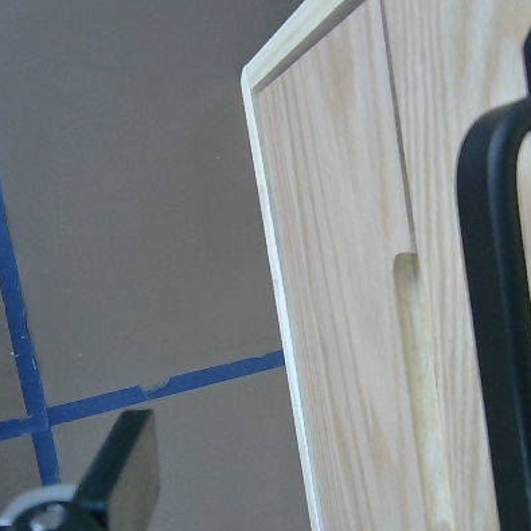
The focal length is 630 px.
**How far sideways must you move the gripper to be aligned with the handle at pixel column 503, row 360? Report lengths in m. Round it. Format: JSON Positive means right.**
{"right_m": 0.03}

